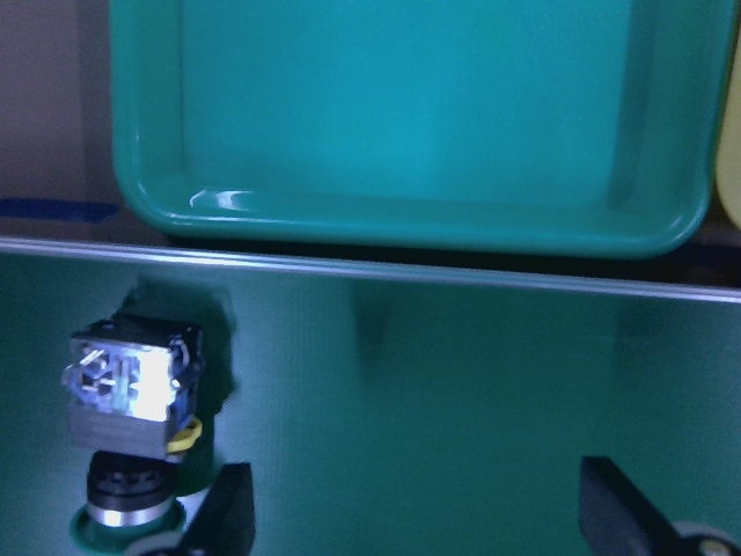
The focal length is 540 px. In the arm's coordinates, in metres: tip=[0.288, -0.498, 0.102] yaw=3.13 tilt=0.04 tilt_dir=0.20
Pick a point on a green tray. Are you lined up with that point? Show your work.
Green tray: pixel (541, 126)
Spot straight below the gripper: (409, 419)
Error right in the image ~ 0.064 m
Error up in the image ~ 0.114 m
Image right, in the arm's axes = (cos(yaw), sin(yaw)) = (cos(3.13), sin(3.13)) = (-1.000, 0.012)
Image up, in the arm's axes = (-sin(yaw), cos(yaw)) = (-0.012, -1.000)
Move = error right * image right + error up * image up = 0.064 * (-1.000, 0.012) + 0.114 * (-0.012, -1.000) = (-0.065, -0.113) m
Target = tip + move = (0.288, -0.498) + (-0.065, -0.113) = (0.223, -0.611) m
Length of the move = sqrt((-0.065)**2 + (-0.113)**2) = 0.130 m
Lined up (within 0.02 m)? 0.130 >= 0.02, so no
